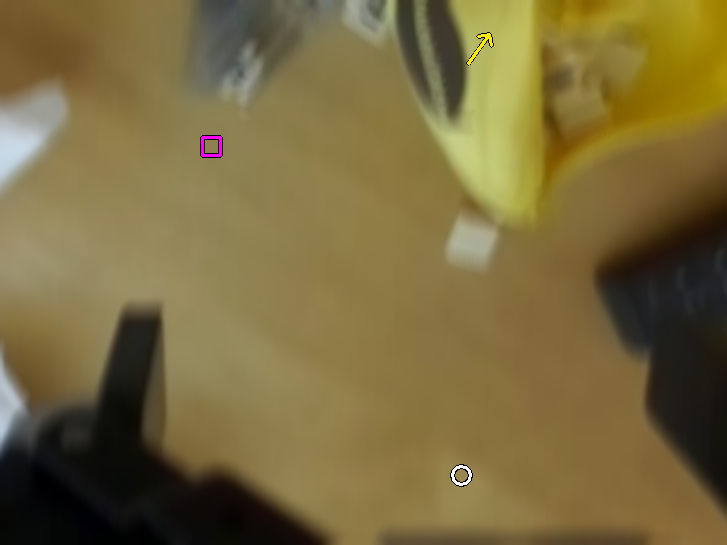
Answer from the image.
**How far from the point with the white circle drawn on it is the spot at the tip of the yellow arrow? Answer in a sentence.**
The 3D distance between the spot at the tip of the yellow arrow and the point with the white circle drawn on it comes to 8.7 inches.

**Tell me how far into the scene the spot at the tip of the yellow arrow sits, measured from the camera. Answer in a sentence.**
From where the picture was taken, the spot at the tip of the yellow arrow is about 12.1 inches away.

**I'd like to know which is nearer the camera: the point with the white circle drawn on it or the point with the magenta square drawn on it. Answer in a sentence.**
Of the point with the white circle drawn on it and the point with the magenta square drawn on it, the one in front from the camera's view is the point with the magenta square drawn on it.

